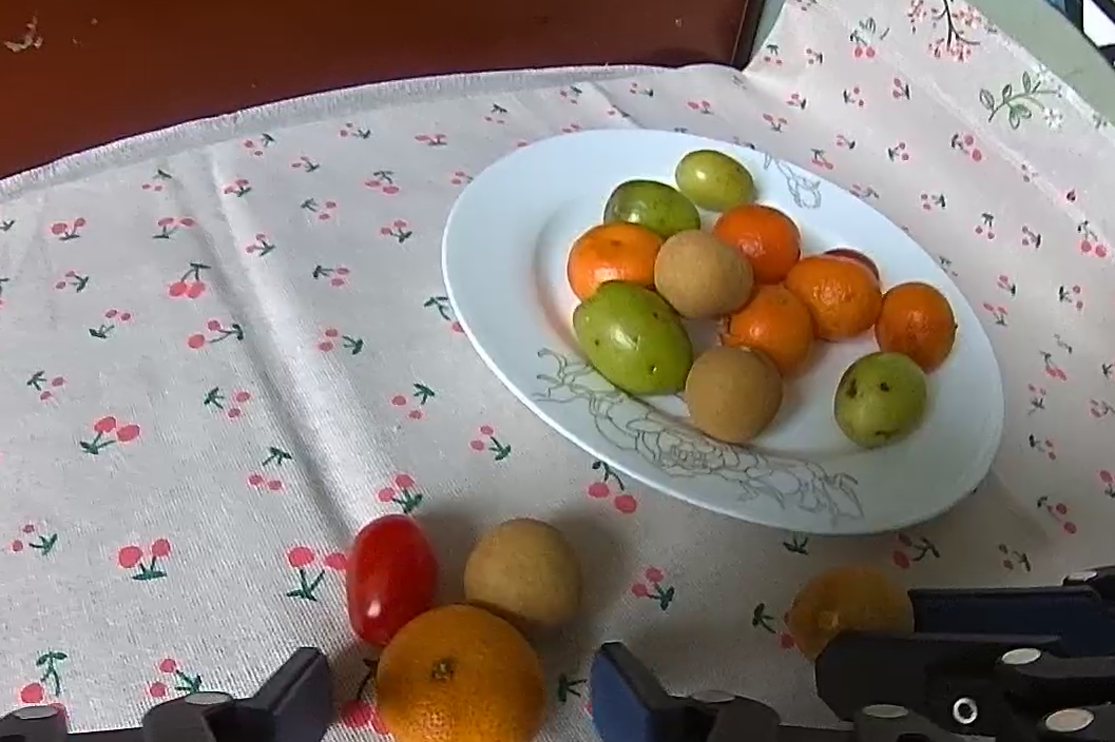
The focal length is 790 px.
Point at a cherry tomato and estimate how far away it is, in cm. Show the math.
Position in the image: (390, 577)
Opposite edges: (346, 580), (438, 580)
Apparent size = 438 - 346 = 92 px
Actual size ≈ 2.0 cm
Depth = focal length × actual size / apparent size = 790 × 2.0 / 92 = 17.2 cm
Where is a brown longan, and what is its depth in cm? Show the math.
Position in the image: (522, 573)
Opposite edges: (474, 548), (581, 595)
Apparent size = √((581 - 474)² + (595 - 548)²) = 117 px
Actual size ≈ 2.6 cm
Depth = focal length × actual size / apparent size = 790 × 2.6 / 117 = 17.6 cm
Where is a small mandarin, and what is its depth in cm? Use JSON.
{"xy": [459, 685], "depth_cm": 14.5}
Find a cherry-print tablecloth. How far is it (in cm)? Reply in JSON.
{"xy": [42, 376], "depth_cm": 21.9}
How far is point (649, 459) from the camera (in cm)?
20.0
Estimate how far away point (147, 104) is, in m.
0.276
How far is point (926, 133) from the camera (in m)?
0.326
